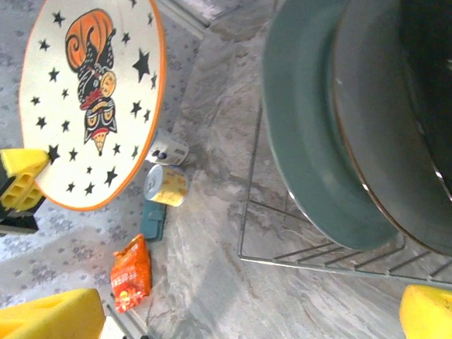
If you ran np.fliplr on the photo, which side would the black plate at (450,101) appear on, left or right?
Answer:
left
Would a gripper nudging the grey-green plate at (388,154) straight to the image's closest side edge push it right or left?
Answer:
right
